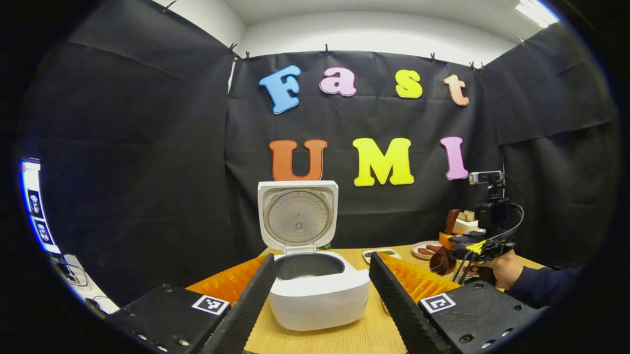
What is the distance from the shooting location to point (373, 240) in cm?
105.4

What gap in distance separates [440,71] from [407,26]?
2.700 feet

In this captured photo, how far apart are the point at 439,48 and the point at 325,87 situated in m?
1.132

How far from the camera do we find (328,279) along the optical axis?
0.383 m

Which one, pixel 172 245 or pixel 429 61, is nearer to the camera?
pixel 172 245

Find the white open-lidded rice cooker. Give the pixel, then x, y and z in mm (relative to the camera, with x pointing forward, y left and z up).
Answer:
(316,291), at (335, 1, -257)

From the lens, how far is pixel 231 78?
1.097 meters

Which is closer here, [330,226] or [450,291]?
[450,291]

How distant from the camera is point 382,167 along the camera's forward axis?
1.064 m

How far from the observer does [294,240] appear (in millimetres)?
625

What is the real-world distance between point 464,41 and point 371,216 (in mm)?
1976

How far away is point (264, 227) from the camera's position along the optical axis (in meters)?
0.570

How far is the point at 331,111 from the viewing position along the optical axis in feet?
3.579

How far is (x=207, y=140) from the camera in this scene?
94.5 cm

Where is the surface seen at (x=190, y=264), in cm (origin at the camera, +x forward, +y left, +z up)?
(76.3, 63.1, -50.1)

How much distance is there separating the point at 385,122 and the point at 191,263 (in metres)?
1.369

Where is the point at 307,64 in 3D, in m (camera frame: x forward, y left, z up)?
(1.121, 0.064, 0.838)

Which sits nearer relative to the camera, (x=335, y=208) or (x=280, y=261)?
(x=280, y=261)
